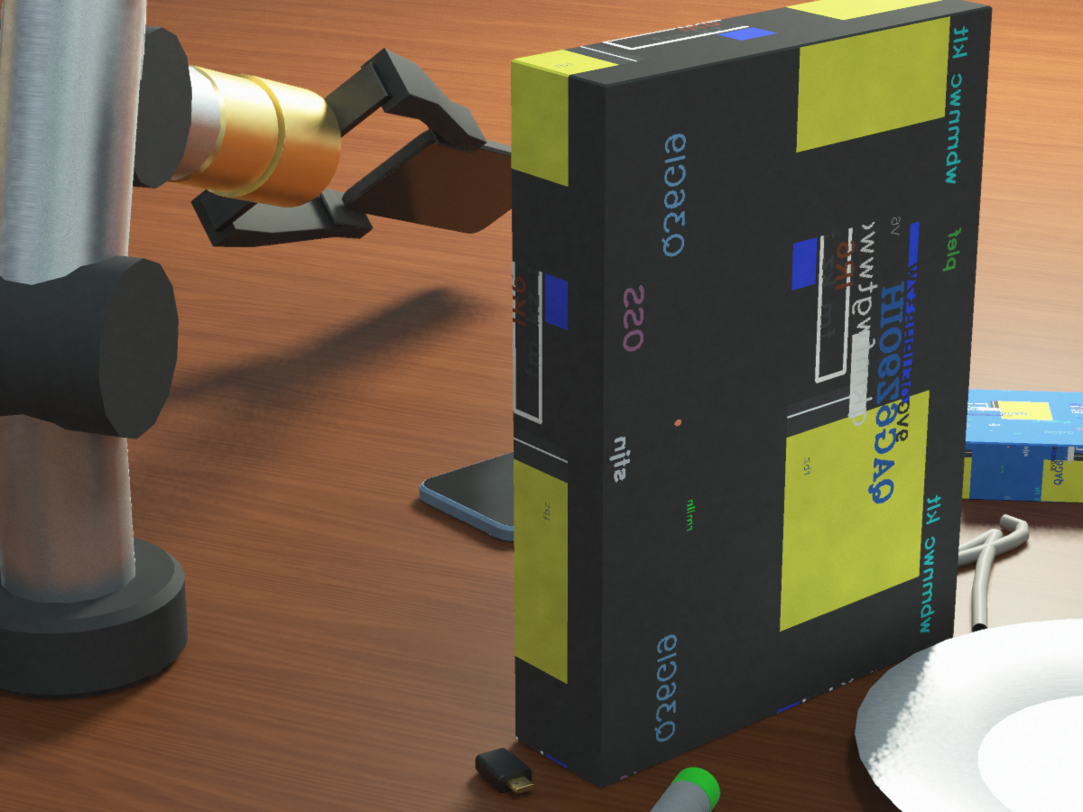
Question: Estimate depth: the spot at (606, 503). In cm, please. Number only.
Answer: 90.3

Question: Which lies at a shorter distance from the camera: the phone at (438, 186) or the plug at (504, 771)?
Answer: plug

Question: the box at (738, 366) vs the spot at (1031, 234), which is further away
Answer: spot at (1031, 234)

